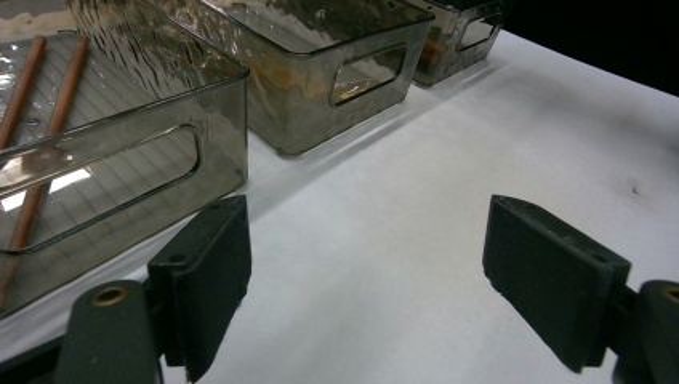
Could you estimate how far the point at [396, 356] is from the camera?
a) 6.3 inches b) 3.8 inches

a

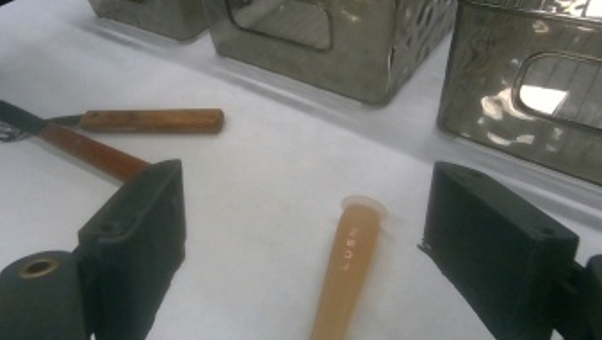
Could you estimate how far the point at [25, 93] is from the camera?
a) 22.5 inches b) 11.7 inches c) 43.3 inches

b

